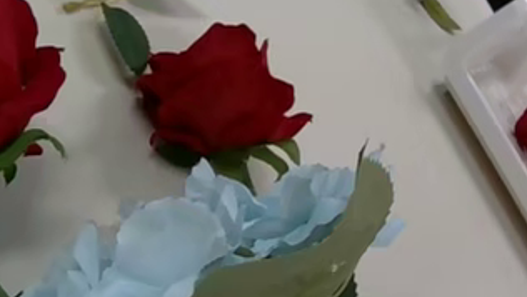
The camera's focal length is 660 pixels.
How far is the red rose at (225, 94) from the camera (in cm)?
33.3
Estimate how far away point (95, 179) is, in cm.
30.9
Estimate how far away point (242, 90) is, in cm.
32.4
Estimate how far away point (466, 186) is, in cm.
64.3
